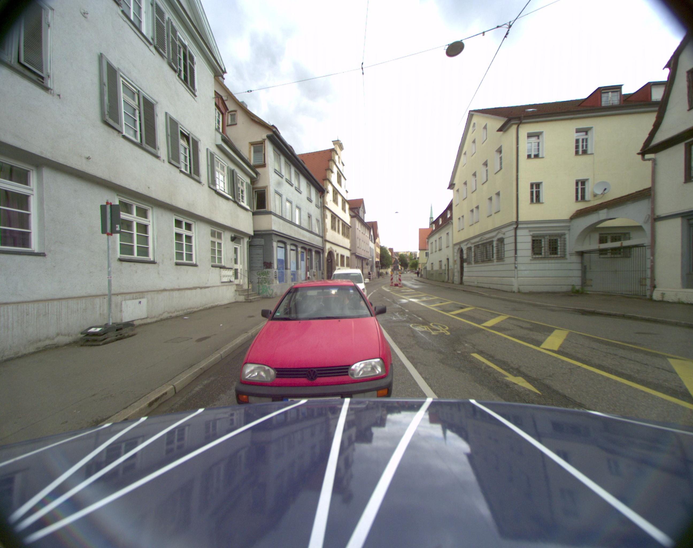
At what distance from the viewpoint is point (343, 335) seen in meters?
3.03

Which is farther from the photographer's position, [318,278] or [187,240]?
[318,278]

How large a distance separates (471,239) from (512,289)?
7.93 metres

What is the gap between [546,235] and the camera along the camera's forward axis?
606 inches

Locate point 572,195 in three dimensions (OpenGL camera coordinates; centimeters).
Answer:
(1375, 495, -1492)

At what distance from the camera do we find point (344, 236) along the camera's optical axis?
3125cm

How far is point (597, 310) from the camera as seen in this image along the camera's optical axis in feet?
31.4

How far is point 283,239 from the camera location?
15563 millimetres

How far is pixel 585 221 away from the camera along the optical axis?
14159 mm

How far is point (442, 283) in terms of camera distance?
28722 millimetres

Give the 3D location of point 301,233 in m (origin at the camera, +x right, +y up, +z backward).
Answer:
(-3.55, 3.28, -18.64)

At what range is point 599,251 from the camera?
14.9 m

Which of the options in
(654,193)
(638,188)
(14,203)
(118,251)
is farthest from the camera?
(638,188)

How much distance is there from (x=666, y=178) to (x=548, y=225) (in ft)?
17.1

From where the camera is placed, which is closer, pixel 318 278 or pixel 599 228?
pixel 599 228

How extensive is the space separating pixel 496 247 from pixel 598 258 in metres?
5.44

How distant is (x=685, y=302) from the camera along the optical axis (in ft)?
30.8

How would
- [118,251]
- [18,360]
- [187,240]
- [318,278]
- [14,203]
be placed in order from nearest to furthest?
[18,360], [14,203], [118,251], [187,240], [318,278]

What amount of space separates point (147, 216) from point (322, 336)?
7.36 meters

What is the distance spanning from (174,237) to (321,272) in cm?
1547

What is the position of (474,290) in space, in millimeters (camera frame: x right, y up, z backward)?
(9673, -1060, -18631)

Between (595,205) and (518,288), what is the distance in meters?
6.54

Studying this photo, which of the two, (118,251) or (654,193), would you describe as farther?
(654,193)
